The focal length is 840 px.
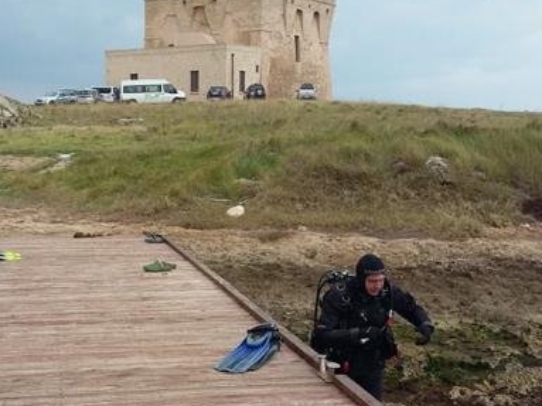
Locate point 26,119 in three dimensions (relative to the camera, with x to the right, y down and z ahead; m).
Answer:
(-9.88, -3.39, 33.53)

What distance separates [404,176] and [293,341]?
12650mm

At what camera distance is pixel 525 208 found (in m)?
18.8

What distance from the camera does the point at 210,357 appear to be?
6812 millimetres

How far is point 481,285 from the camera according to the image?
1347 cm

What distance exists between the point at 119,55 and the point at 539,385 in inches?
1885

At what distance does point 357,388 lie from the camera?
5887mm

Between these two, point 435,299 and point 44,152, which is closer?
point 435,299

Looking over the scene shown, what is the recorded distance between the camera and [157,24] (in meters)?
57.6

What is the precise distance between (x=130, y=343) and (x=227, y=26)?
49652 mm

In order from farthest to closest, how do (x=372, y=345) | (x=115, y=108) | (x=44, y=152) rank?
1. (x=115, y=108)
2. (x=44, y=152)
3. (x=372, y=345)

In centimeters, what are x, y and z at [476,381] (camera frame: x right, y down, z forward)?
(226, 197, 940)

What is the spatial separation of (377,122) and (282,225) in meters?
10.5

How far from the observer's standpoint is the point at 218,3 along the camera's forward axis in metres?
55.3

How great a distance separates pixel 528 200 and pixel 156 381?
14595mm

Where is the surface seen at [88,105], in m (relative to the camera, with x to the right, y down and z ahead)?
(-9.33, -5.00, 42.72)

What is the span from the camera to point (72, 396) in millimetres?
5684

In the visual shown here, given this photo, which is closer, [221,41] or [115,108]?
[115,108]

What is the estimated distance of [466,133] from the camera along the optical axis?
74.9 feet

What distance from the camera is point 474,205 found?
1840 cm

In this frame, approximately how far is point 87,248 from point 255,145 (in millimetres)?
9644

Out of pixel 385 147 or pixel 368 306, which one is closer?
pixel 368 306

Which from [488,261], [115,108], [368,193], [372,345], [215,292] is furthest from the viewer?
[115,108]
